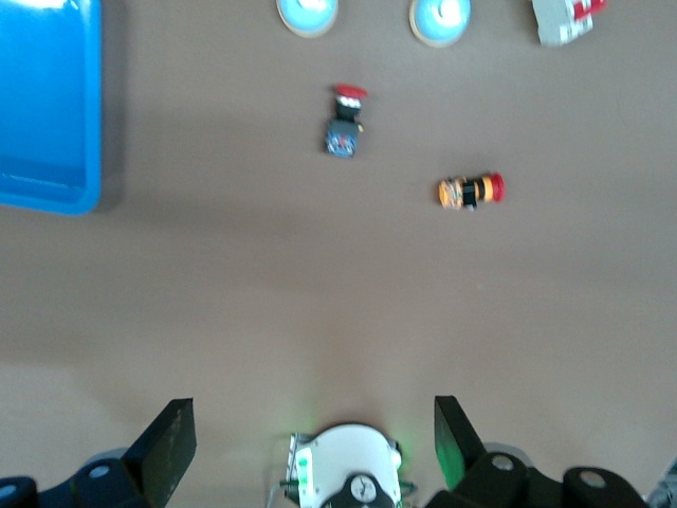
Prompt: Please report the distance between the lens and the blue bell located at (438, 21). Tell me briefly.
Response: Around 43.0 centimeters.

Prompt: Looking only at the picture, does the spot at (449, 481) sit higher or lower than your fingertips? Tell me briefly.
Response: The spot at (449, 481) is lower in the picture.

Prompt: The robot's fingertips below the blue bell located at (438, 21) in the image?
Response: Yes.

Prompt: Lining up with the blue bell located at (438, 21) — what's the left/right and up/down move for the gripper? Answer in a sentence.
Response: Go 11.7 centimeters right and 27.5 centimeters up.

